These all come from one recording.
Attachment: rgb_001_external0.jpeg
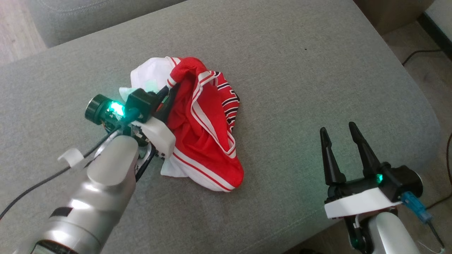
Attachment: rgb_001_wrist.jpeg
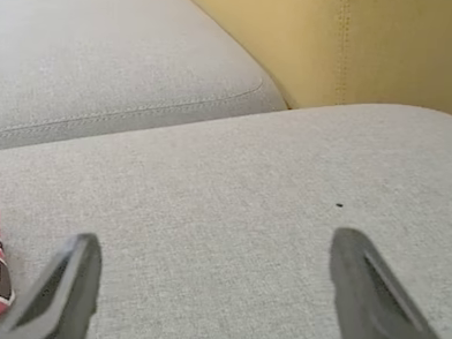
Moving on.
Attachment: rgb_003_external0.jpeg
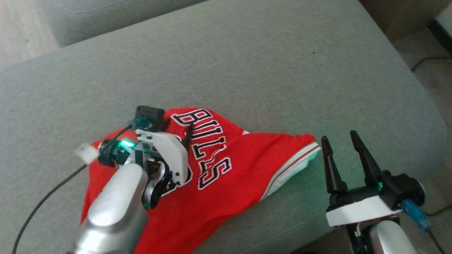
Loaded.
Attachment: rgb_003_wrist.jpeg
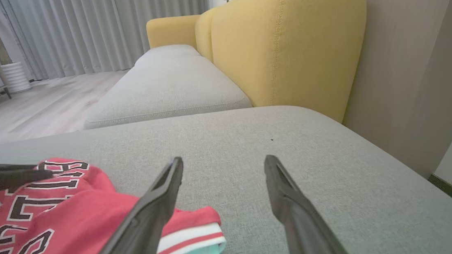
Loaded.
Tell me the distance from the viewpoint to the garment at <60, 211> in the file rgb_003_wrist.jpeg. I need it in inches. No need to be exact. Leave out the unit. 7
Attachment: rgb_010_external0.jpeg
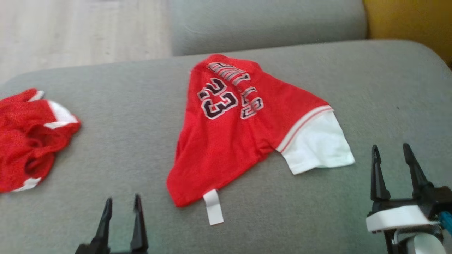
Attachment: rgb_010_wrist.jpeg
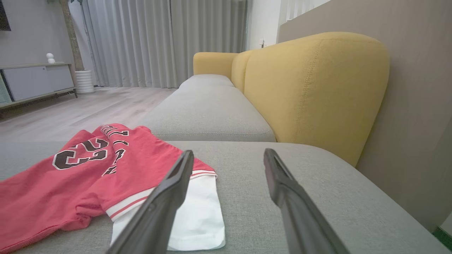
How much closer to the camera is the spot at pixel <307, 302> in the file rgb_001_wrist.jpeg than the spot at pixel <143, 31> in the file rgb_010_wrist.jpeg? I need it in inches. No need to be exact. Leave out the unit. 115
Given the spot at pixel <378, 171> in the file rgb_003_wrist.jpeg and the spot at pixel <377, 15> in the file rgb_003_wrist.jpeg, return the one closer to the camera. spot at pixel <378, 171> in the file rgb_003_wrist.jpeg
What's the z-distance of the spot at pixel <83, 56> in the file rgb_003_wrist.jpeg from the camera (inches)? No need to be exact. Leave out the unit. 129
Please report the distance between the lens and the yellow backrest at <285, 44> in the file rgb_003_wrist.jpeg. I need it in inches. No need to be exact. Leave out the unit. 23
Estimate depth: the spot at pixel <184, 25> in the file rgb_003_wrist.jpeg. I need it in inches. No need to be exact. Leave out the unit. 103
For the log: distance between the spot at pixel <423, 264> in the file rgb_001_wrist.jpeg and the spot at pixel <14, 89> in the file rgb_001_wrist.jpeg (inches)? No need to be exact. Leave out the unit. 21
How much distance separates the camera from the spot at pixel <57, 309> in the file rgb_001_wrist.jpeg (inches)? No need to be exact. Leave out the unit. 3
